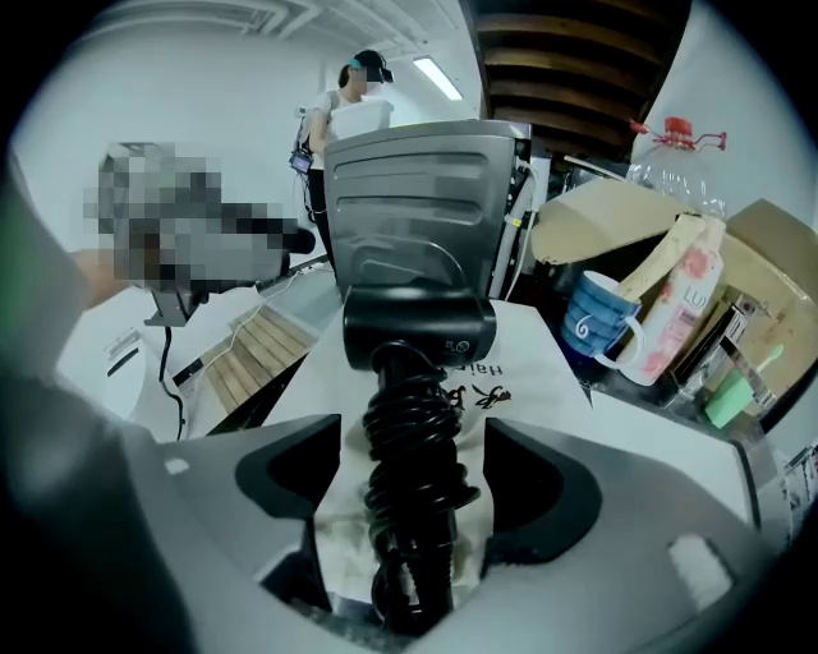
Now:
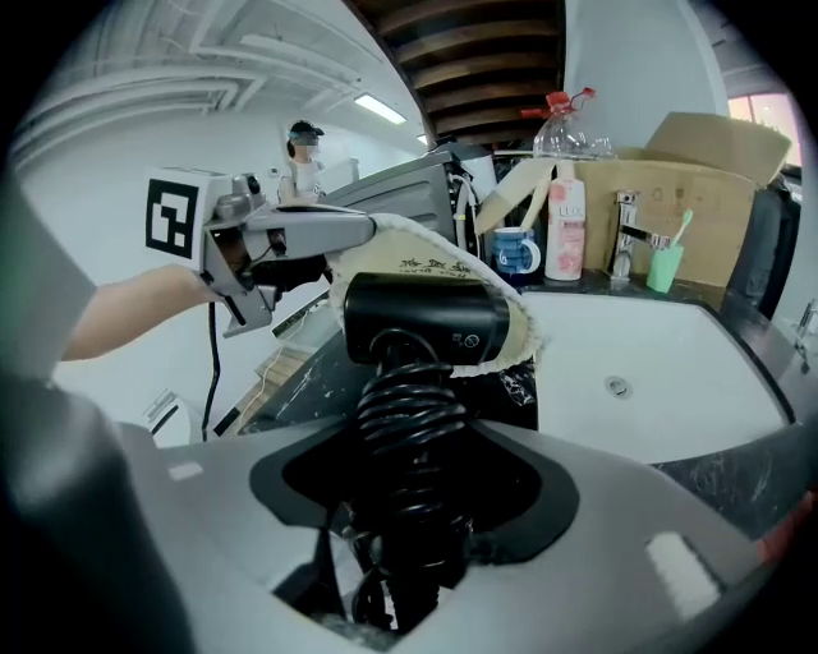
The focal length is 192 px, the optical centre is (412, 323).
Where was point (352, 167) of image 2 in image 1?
[382, 112]
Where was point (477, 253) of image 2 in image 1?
[514, 274]
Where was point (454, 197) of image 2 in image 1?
[513, 191]
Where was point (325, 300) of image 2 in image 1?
[321, 265]
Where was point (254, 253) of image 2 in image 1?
moved
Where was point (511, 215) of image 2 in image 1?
[604, 254]
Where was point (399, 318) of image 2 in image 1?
moved
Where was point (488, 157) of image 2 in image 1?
[548, 161]
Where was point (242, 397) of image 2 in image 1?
[208, 349]
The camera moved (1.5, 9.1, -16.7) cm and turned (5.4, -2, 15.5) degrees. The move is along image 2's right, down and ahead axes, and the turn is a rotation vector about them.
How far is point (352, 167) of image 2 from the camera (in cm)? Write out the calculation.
In image 1: (382, 112)
Lens distortion: too large to triangulate
Estimated depth: about 54.0 cm
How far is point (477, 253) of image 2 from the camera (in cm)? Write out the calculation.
In image 1: (514, 274)
Lens distortion: too large to triangulate
Estimated depth: about 59.8 cm
